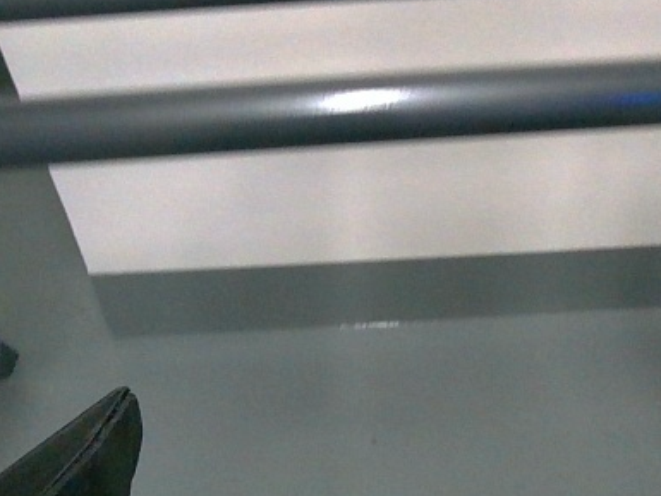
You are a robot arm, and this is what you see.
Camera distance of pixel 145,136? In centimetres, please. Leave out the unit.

24.5

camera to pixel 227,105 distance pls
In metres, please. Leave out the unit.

0.243

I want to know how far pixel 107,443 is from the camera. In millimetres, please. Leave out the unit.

86

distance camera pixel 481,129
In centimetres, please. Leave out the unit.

25.1

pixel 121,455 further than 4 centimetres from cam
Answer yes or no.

Yes.

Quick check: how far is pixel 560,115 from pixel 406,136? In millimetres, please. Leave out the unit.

56

